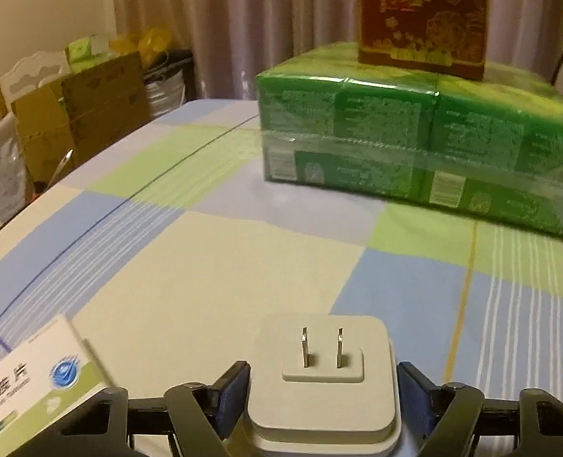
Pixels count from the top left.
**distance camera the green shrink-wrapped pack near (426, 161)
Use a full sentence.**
The green shrink-wrapped pack near (426, 161) is at a depth of 9.6 inches.

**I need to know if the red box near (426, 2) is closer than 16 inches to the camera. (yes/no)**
Yes

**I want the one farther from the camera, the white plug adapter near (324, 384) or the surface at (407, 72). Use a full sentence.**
Checking the white plug adapter near (324, 384) against the surface at (407, 72), the farther from the camera turns out to be the surface at (407, 72).

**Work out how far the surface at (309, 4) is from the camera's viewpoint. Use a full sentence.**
Seen from the camera, the surface at (309, 4) lies at a depth of 43.2 inches.

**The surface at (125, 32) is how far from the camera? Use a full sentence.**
From the look of it, the surface at (125, 32) is 57.2 inches from the camera.

